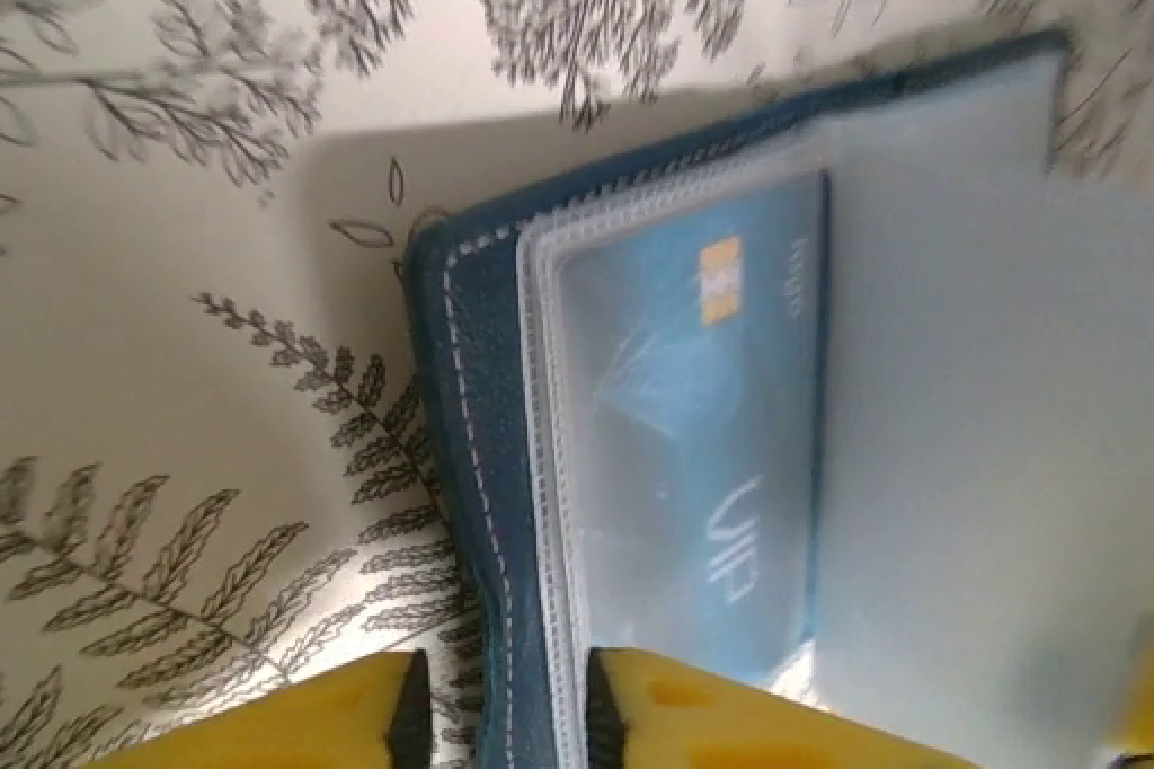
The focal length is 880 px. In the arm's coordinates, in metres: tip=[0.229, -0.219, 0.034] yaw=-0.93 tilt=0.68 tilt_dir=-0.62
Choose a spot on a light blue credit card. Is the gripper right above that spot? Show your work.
Light blue credit card: at (697, 434)
Spot straight below the gripper: (395, 601)
Offset right in the image ≈ 0.037 m
Offset up in the image ≈ 0.019 m
Image right, in the arm's axes = (cos(yaw), sin(yaw)) = (cos(-0.93), sin(-0.93)) = (0.598, -0.802)
Image up, in the arm's axes = (-sin(yaw), cos(yaw)) = (0.802, 0.598)
Move = offset right * image right + offset up * image up = 0.037 * (0.598, -0.802) + 0.019 * (0.802, 0.598) = (0.037, -0.018) m
Target = tip + move = (0.229, -0.219) + (0.037, -0.018) = (0.266, -0.237) m
Length of the move = sqrt(0.037^2 + (-0.018)^2) = 0.041 m
Lined up (within 0.02 m)? 0.041 >= 0.02, so no
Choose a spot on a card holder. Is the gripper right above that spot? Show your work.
Card holder: at (463, 411)
Spot straight below the gripper: (395, 601)
Offset right in the image ≈ 0.002 m
Offset up in the image ≈ 0.028 m
Image right, in the arm's axes = (cos(yaw), sin(yaw)) = (cos(-0.93), sin(-0.93)) = (0.598, -0.802)
Image up, in the arm's axes = (-sin(yaw), cos(yaw)) = (0.802, 0.598)
Move = offset right * image right + offset up * image up = 0.002 * (0.598, -0.802) + 0.028 * (0.802, 0.598) = (0.024, 0.015) m
Target = tip + move = (0.229, -0.219) + (0.024, 0.015) = (0.253, -0.204) m
Length of the move = sqrt(0.024^2 + 0.015^2) = 0.028 m
Lined up (within 0.02 m)? 0.028 >= 0.02, so no
